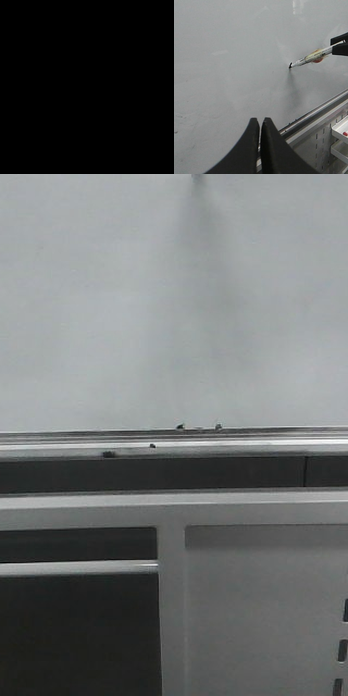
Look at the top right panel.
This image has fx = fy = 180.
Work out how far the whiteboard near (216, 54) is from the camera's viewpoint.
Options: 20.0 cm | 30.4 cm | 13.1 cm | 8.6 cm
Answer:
30.4 cm
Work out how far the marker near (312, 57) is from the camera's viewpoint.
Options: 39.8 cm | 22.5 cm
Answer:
39.8 cm
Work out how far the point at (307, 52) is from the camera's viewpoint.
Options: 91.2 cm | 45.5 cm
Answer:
45.5 cm
